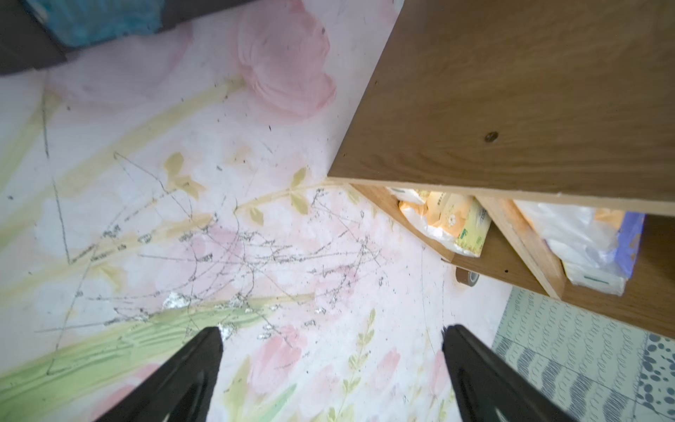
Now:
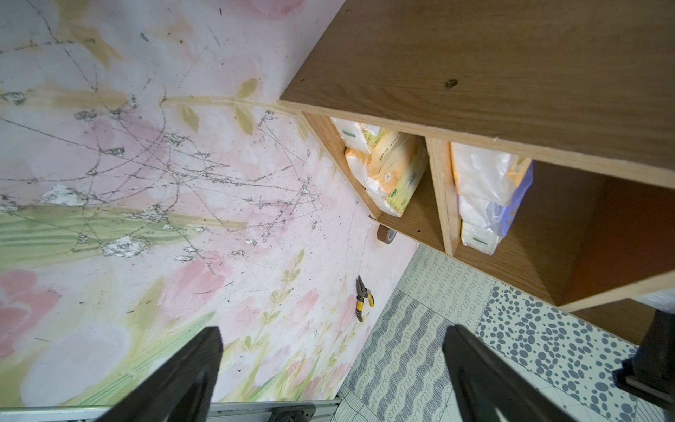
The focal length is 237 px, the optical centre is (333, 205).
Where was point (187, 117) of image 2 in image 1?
[254, 216]
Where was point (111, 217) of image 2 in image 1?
[207, 310]
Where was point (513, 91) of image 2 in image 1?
[568, 135]
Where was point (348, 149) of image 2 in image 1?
[401, 202]
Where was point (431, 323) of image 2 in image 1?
[559, 381]
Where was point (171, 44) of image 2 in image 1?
[237, 166]
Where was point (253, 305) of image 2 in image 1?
[332, 373]
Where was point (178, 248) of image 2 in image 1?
[259, 328]
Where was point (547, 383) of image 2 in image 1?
out of view
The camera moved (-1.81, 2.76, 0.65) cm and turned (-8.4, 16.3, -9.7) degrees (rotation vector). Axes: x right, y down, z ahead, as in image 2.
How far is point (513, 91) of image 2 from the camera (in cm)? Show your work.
Match in image 1: (568, 135)
Lens distortion: small, but non-square pixels can throw off triangulation
Depth ≈ 14.2 cm
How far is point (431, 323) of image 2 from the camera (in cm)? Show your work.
Match in image 1: (559, 381)
Lens distortion: small, but non-square pixels can throw off triangulation
Depth ≈ 81.2 cm
